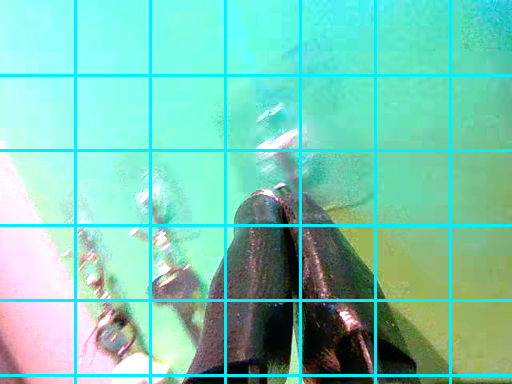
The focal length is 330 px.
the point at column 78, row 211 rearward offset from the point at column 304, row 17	0.142 metres
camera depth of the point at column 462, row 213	0.093 metres
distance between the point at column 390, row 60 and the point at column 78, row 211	0.235 metres
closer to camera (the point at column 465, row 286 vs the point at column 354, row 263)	the point at column 354, row 263
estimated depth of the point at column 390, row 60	0.091 metres
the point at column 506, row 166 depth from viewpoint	0.084 metres
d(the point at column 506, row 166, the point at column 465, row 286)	0.039 metres
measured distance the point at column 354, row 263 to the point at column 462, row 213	0.046 metres
